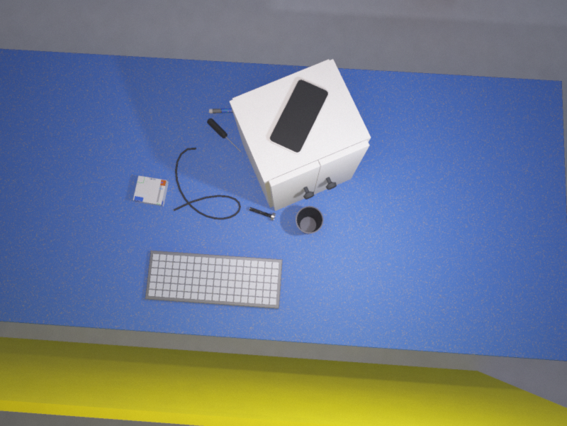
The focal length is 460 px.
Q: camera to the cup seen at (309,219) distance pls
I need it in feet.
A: 4 feet.
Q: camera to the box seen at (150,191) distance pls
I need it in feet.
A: 4 feet.
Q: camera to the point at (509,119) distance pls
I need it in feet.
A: 4 feet.
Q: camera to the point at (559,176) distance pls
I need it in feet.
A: 4 feet.
